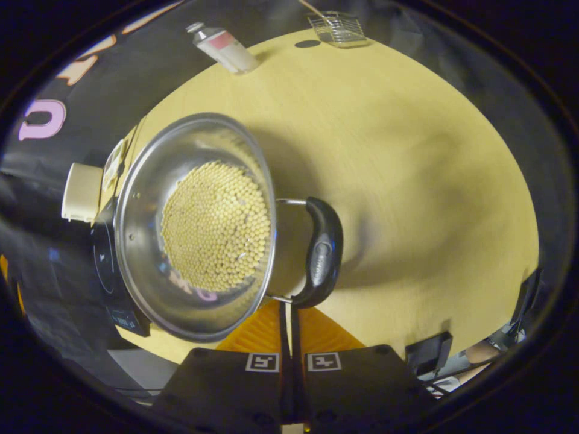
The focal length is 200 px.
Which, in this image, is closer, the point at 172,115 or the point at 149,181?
the point at 149,181

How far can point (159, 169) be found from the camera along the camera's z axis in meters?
0.24

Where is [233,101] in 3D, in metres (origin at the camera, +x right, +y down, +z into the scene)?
(-0.094, -0.226, 0.267)

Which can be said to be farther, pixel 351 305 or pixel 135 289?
pixel 135 289

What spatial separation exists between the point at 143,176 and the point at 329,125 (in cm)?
27.9

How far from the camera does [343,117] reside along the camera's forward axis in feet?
0.66

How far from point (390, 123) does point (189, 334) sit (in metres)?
0.36

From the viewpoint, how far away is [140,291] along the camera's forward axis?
0.656ft

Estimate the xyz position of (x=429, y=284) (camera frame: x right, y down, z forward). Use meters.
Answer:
(0.142, 0.076, 0.147)

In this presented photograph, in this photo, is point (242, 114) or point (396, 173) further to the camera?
point (242, 114)

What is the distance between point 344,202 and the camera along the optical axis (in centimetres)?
18.9

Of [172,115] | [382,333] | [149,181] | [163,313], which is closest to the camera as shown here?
[382,333]

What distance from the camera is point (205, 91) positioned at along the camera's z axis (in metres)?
0.30

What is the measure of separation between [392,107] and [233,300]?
13.22 inches

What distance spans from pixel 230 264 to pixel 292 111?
0.24m

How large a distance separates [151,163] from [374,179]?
0.985ft

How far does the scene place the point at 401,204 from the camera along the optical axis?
0.17 metres

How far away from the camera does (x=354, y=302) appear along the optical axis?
0.17 metres

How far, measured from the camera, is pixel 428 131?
0.537ft

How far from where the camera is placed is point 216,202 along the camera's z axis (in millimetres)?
234

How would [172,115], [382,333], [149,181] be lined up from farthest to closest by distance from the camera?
[172,115], [149,181], [382,333]

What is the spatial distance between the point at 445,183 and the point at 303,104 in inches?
8.19

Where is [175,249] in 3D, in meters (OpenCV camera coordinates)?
(-0.171, 0.054, 0.250)
